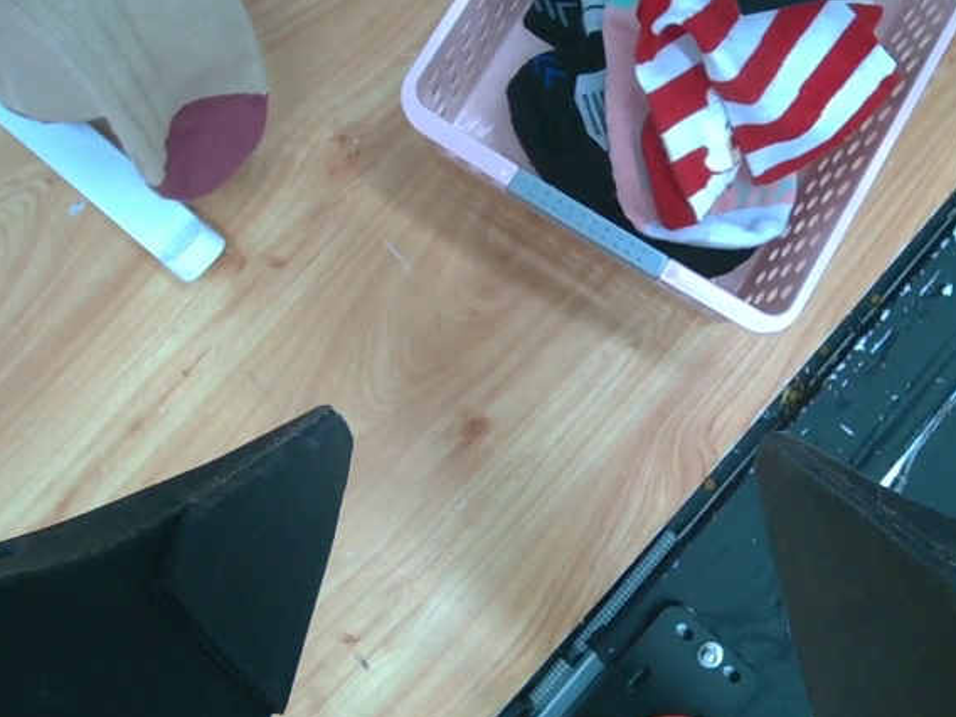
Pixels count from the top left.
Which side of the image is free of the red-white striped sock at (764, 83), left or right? left
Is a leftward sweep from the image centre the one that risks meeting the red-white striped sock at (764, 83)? no
